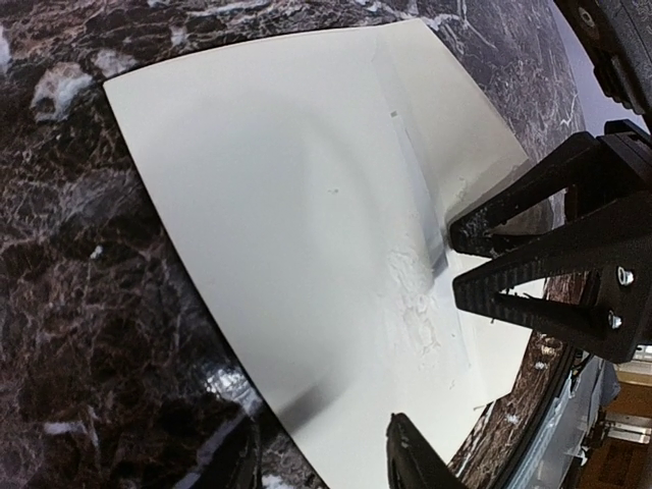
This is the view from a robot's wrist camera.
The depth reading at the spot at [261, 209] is 0.095 m.
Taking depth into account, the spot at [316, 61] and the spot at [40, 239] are 0.097 m apart.
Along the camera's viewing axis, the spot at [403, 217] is 0.130 m out.
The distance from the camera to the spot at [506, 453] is 0.232 m.
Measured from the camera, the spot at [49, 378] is 0.062 m away.
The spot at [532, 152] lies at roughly 0.231 m from the camera.
